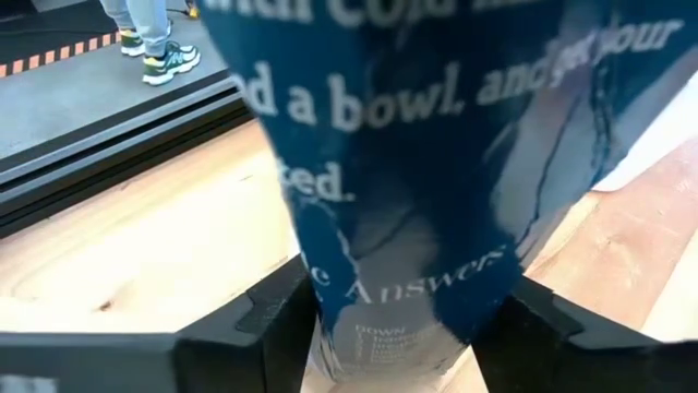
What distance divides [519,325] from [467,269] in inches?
0.81

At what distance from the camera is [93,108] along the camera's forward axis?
146.8cm

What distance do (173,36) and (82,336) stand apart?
7.204 ft

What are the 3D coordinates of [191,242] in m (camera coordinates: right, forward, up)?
(-0.082, 0.180, -0.022)

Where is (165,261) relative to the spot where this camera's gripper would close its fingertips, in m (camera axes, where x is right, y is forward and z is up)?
(-0.102, 0.063, -0.011)

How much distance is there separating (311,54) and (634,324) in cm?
20.7

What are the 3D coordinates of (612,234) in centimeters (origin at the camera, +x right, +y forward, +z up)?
(15.0, 20.1, -2.0)

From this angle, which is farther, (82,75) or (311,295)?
(82,75)

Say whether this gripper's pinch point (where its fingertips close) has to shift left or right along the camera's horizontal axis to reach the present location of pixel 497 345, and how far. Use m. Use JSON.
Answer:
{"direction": "right", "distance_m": 0.023}

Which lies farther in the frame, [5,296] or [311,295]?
[5,296]

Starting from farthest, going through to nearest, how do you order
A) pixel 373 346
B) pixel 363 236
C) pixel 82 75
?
pixel 82 75 → pixel 373 346 → pixel 363 236

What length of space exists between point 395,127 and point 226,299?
0.148 meters

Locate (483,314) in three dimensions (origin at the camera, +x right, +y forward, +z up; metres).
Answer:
(0.029, 0.077, -0.025)

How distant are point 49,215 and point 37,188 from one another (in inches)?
0.60

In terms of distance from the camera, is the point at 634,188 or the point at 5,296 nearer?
the point at 5,296

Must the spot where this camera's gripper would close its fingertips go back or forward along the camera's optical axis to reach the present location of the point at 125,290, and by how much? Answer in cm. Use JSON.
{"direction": "forward", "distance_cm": 5.3}

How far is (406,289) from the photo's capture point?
6.3 centimetres

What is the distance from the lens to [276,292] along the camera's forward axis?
7.5 cm

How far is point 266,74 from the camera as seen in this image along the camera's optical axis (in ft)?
0.131

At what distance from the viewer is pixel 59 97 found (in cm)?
149.9

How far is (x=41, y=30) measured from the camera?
1.801 meters

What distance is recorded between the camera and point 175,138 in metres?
0.212

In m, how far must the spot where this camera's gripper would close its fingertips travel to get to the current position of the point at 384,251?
0.056

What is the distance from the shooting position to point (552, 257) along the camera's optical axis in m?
0.189

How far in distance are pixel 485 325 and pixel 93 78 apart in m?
2.024

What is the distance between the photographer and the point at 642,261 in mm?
191

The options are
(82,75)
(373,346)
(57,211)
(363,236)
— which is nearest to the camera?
(363,236)
